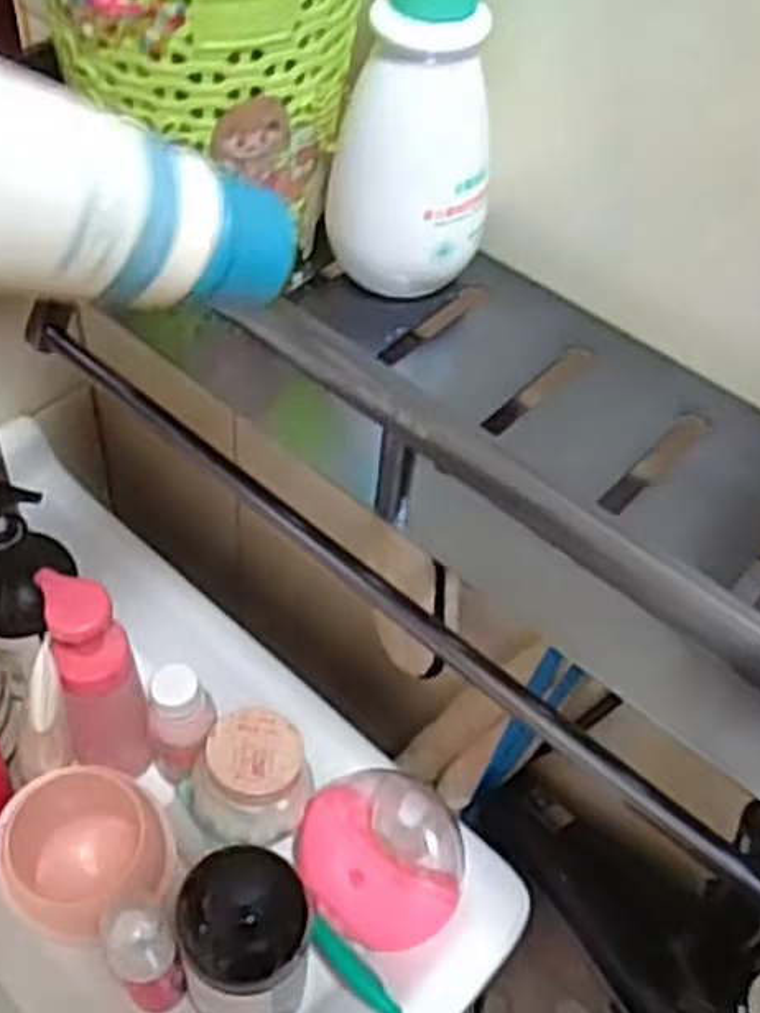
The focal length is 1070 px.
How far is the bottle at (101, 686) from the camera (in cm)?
65.1
